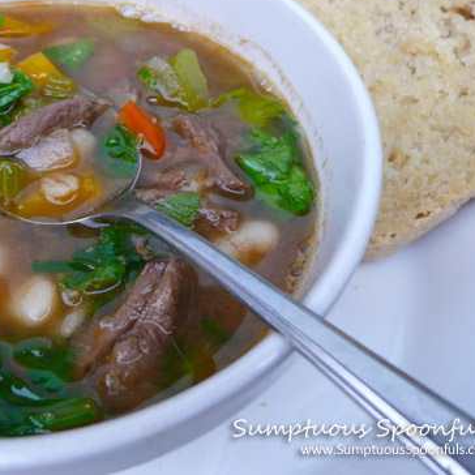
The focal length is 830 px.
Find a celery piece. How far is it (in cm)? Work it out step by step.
Pixel: (191, 78)
Edge pixels: (180, 50), (201, 107)
Span in pixels = √((201 − 180)² + (107 − 50)²) = 61 px
Actual span ≈ 1.7 cm
Depth = focal length × actual span / span in pixels = 830 × 1.7 / 61 = 23.1 cm
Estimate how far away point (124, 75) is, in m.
0.235
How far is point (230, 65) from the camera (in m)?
0.234
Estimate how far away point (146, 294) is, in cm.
18.3
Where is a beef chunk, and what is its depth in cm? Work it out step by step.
Pixel: (136, 337)
Edge pixels: (102, 401), (178, 262)
Span in pixels = √((178 − 102)² + (401 − 262)²) = 158 px
Actual span ≈ 3.4 cm
Depth = focal length × actual span / span in pixels = 830 × 3.4 / 158 = 17.9 cm
